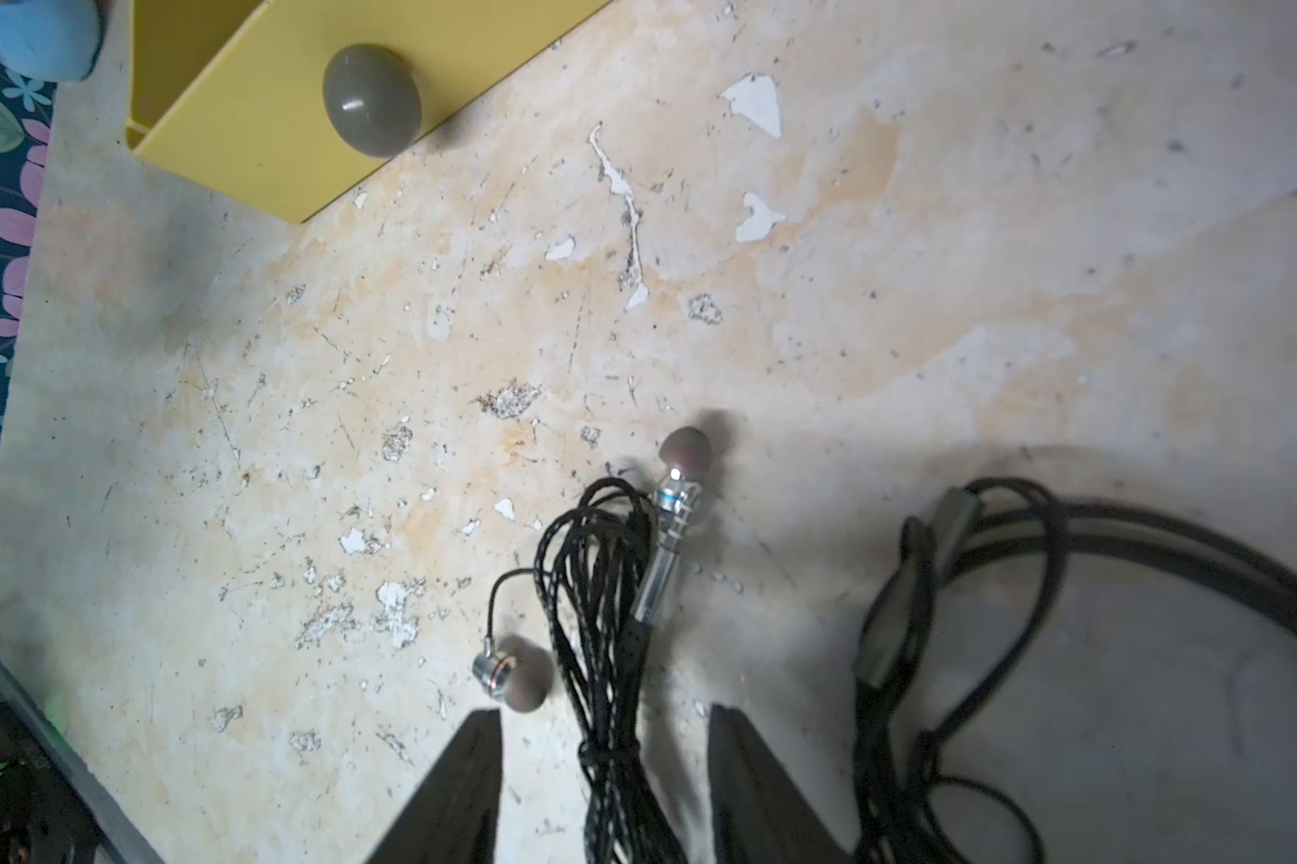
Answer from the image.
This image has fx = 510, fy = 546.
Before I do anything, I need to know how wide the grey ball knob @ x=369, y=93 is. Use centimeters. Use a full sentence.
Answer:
Measured across, the grey ball knob @ x=369, y=93 comes to 2.7 cm.
